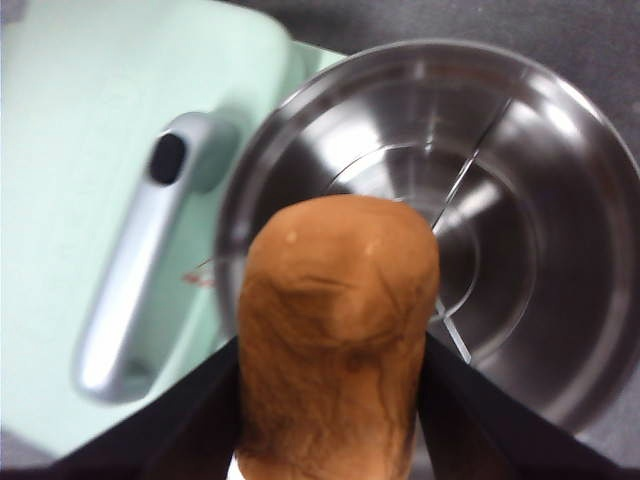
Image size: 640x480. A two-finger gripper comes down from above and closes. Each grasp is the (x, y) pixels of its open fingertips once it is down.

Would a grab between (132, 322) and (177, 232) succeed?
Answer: No

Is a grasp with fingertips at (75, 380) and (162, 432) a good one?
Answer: No

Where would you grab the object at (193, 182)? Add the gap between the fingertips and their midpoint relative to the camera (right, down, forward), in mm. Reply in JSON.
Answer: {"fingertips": [[114, 233], [225, 260]], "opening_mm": 60, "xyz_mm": [-77, 4, 218]}

